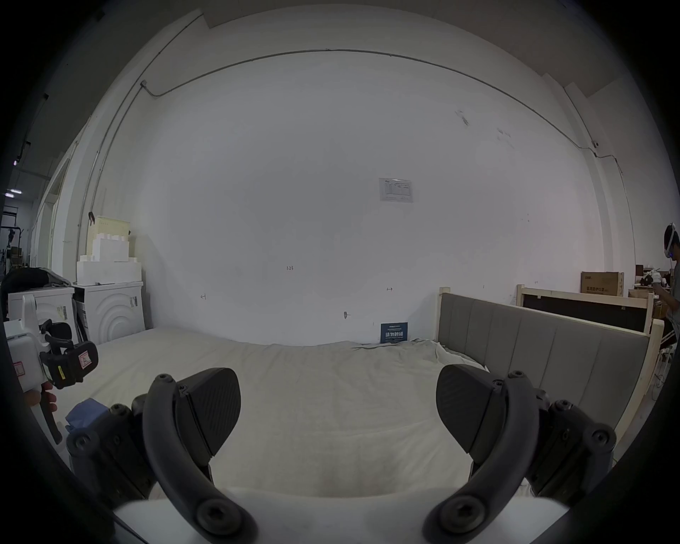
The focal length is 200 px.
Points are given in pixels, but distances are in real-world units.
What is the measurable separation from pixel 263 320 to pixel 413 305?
0.948 metres

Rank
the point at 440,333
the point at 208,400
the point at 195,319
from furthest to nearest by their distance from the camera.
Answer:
the point at 195,319
the point at 440,333
the point at 208,400

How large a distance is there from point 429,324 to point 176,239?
191.0 cm

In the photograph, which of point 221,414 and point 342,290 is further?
point 342,290

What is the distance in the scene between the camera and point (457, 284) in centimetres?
121.1

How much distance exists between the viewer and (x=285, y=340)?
1182mm

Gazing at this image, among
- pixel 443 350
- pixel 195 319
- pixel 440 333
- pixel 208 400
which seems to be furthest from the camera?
pixel 195 319

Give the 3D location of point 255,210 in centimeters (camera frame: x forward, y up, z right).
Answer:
(118.1, 40.2, -54.7)

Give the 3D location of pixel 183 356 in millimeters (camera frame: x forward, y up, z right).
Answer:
(744, -418, -779)

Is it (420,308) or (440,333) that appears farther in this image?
(420,308)

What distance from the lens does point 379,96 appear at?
1183mm

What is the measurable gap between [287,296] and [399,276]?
0.694 meters

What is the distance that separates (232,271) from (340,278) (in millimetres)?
701

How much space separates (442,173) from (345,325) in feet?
4.050

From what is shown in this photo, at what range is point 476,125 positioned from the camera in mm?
1206

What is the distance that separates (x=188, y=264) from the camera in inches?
46.22

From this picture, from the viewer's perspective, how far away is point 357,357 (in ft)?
3.100

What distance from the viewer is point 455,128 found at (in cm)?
120.2

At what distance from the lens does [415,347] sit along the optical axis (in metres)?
1.015

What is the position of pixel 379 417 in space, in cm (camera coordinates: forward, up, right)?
(48.9, -42.7, 11.7)

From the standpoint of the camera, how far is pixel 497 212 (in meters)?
1.216

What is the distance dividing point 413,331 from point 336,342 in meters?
0.490
